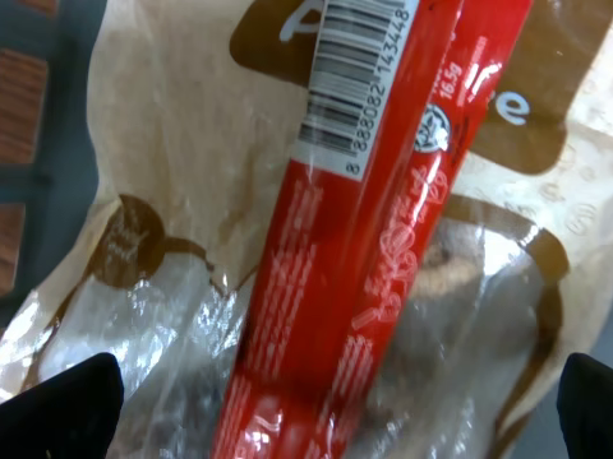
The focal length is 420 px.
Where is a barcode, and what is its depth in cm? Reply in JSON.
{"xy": [367, 24], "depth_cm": 7.3}
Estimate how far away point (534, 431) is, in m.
0.11
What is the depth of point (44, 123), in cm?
10.3
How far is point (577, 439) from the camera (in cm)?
8.4
